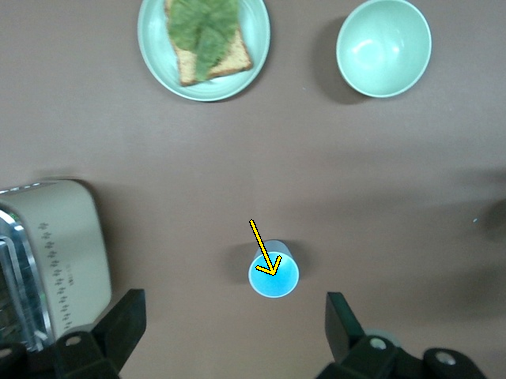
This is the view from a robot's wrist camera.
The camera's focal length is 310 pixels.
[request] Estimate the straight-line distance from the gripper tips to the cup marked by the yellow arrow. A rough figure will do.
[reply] 15 inches
